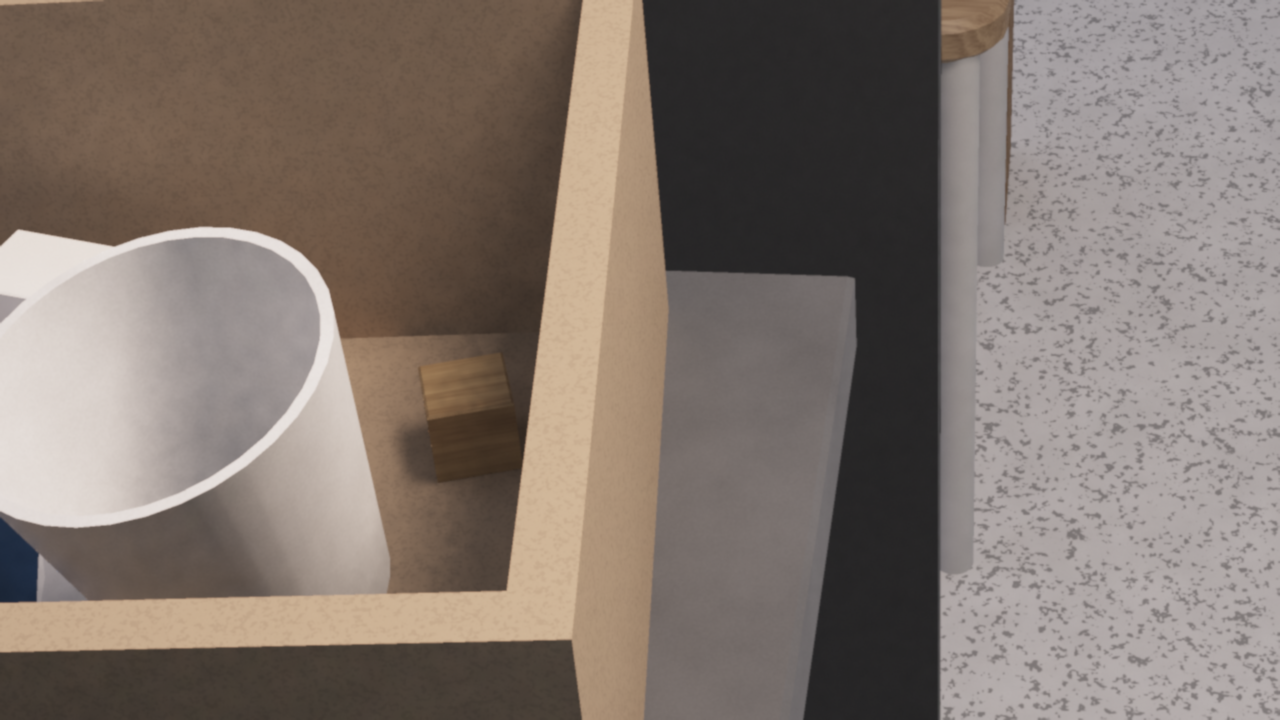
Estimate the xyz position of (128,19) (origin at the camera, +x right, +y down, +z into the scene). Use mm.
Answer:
(-138, -92, 647)

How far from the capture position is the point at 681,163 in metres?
1.010

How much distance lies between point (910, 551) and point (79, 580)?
65.8 centimetres

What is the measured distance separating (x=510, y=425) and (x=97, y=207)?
141mm

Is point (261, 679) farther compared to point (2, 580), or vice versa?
point (2, 580)

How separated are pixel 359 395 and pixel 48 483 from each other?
15.3 centimetres

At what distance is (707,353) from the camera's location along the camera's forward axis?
69.8 cm

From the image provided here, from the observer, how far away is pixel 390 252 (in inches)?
27.23

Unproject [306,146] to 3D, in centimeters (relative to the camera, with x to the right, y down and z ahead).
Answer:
(-9.3, -6.0, 67.0)

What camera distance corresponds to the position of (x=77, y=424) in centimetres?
55.9

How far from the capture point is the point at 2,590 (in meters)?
0.567

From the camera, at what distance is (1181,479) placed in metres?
1.799

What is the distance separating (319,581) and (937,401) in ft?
1.878

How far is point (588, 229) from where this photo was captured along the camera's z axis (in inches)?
21.32

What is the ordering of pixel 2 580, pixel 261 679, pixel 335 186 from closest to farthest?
pixel 261 679 < pixel 2 580 < pixel 335 186

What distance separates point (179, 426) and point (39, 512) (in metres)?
0.082

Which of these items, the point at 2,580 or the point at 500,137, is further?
the point at 500,137

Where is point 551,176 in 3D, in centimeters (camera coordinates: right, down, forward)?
(-2.5, -5.2, 67.3)

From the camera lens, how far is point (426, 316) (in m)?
0.705

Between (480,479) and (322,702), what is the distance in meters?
0.208

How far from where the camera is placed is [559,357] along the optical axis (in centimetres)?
50.5

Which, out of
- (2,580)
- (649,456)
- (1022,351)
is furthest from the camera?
(1022,351)
